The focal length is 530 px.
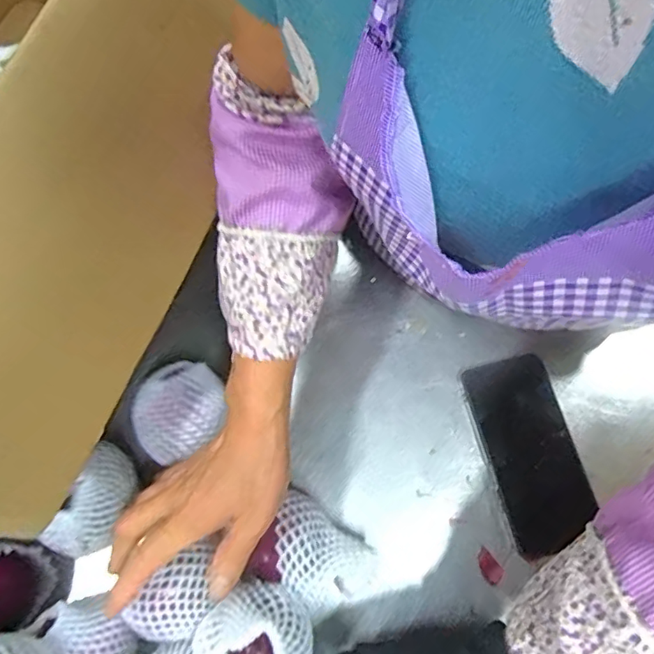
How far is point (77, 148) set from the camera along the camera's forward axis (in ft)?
1.017

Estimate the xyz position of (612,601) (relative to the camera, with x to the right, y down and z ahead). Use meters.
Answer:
(0.167, 0.161, 0.310)

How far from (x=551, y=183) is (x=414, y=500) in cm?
33.0

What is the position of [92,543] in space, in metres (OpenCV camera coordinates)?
(-0.181, 0.167, 0.407)

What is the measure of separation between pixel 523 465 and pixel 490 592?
0.362 ft

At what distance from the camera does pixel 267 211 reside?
13.65 inches

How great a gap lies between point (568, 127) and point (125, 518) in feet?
1.231

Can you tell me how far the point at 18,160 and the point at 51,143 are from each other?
21 millimetres

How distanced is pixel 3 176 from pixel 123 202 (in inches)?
2.75

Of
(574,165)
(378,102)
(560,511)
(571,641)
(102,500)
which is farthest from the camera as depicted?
(560,511)

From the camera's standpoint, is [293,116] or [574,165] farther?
[293,116]

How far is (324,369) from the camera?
513 mm

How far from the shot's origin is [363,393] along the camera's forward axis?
1.656 ft

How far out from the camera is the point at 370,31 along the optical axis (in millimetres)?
206

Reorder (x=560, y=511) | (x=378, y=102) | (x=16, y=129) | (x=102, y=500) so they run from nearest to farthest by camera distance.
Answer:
(x=378, y=102) < (x=16, y=129) < (x=102, y=500) < (x=560, y=511)

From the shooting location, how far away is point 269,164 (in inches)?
13.25

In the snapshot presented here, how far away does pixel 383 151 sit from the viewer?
0.826 ft

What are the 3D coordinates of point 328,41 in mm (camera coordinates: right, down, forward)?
(1, -124, 229)

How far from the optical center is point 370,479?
18.90 inches

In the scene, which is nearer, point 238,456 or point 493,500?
point 238,456

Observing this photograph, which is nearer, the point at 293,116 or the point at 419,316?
the point at 293,116

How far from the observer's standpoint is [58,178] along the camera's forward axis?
0.305m

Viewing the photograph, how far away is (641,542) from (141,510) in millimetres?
328
